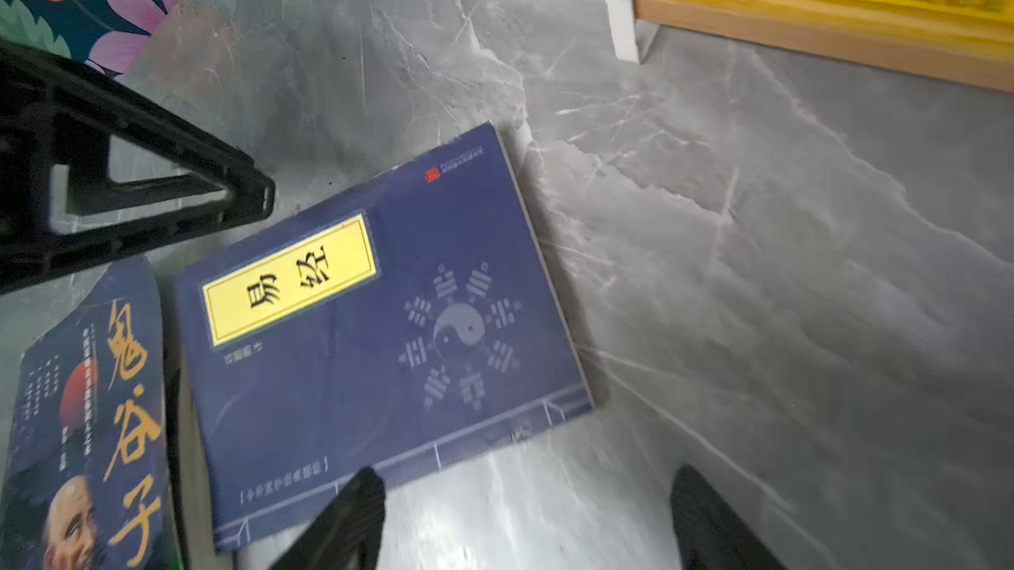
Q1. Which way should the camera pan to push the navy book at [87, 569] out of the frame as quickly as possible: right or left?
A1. right

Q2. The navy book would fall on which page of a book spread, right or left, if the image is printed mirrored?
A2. right

